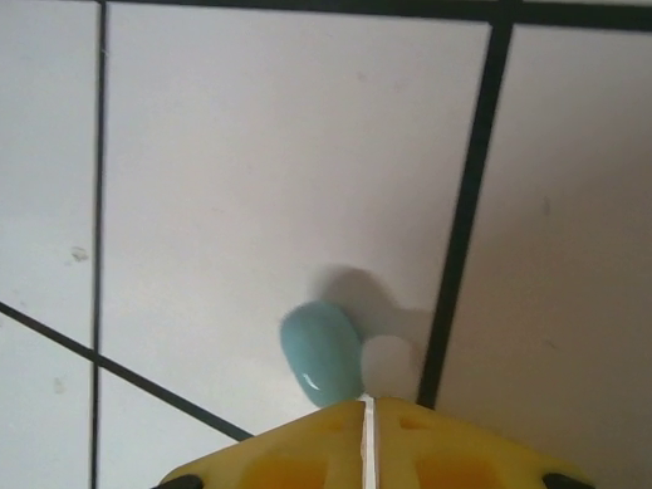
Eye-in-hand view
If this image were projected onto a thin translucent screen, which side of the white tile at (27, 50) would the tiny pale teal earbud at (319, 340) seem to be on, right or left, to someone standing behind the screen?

left

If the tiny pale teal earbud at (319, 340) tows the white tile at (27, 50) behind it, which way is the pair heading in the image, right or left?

right

